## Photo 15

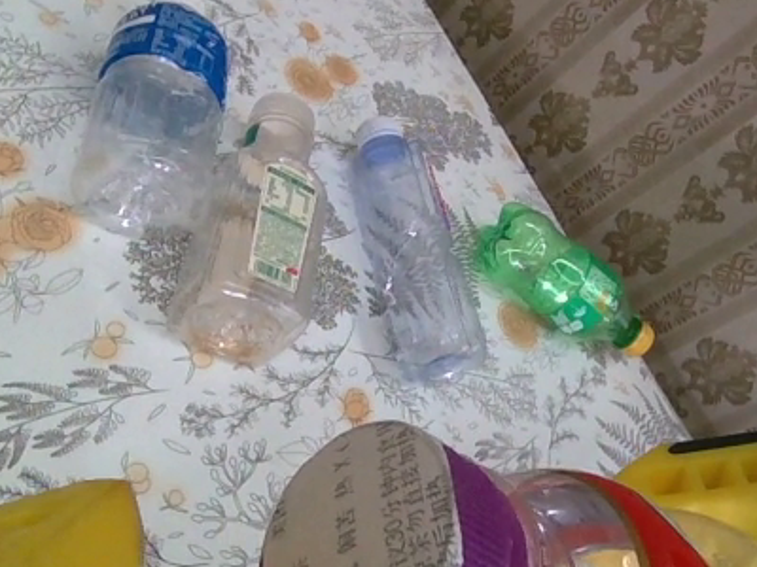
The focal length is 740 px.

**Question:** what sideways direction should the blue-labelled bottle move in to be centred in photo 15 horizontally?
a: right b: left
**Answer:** a

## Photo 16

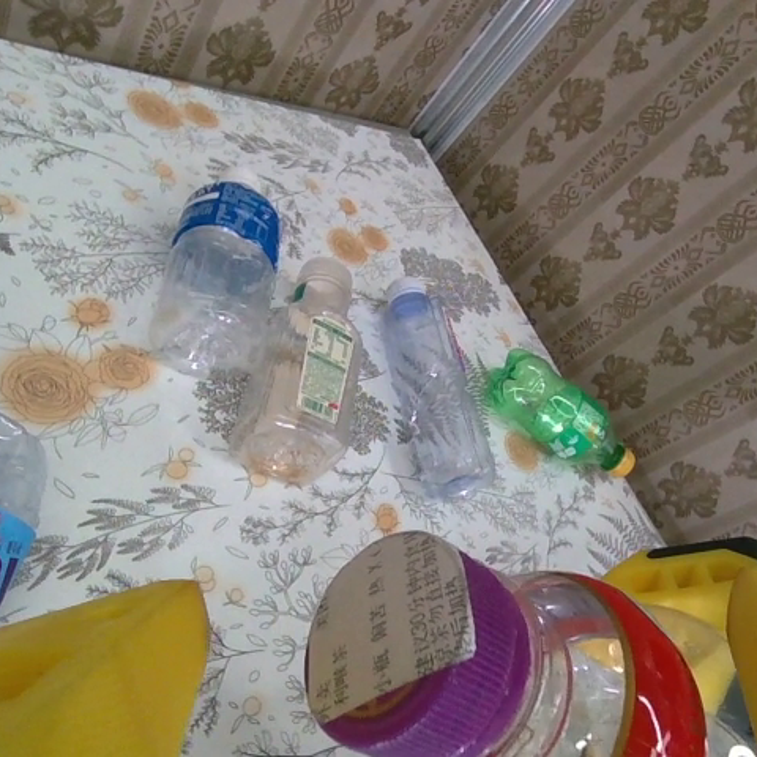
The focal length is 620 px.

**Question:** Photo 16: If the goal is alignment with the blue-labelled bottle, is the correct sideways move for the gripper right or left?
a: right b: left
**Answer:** b

